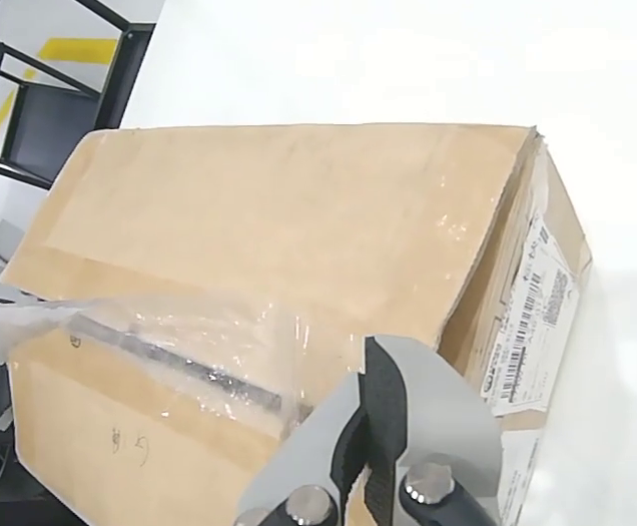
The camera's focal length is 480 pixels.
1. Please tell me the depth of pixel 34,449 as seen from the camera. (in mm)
Roughly 317 millimetres.
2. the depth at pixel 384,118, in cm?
The depth is 40.5 centimetres.
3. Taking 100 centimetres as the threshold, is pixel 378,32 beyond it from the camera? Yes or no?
No.
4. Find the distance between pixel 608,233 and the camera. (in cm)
It's about 28.1 centimetres away.
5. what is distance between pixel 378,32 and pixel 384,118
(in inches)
Roughly 3.3 inches in a straight line.
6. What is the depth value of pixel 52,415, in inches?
It's roughly 11.7 inches from the lens.
